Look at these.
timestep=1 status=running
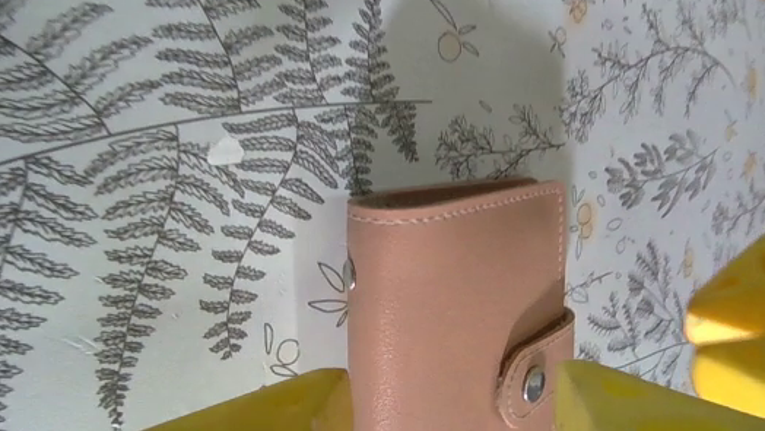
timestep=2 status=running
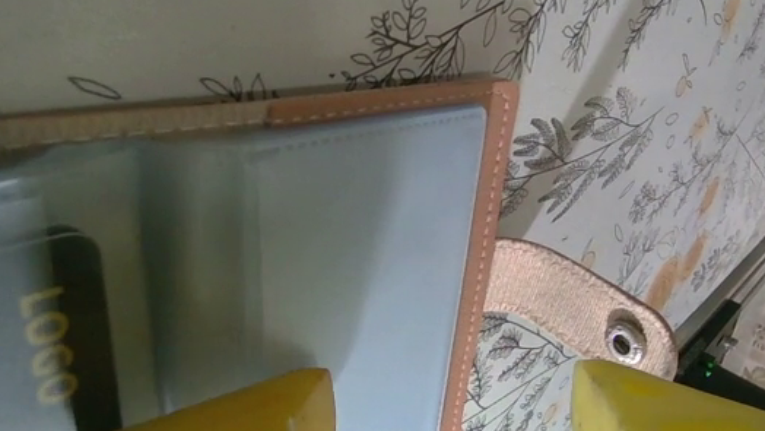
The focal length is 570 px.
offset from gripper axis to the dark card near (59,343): left: 0.045 m, up: 0.028 m
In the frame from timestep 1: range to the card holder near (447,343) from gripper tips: 0.038 m
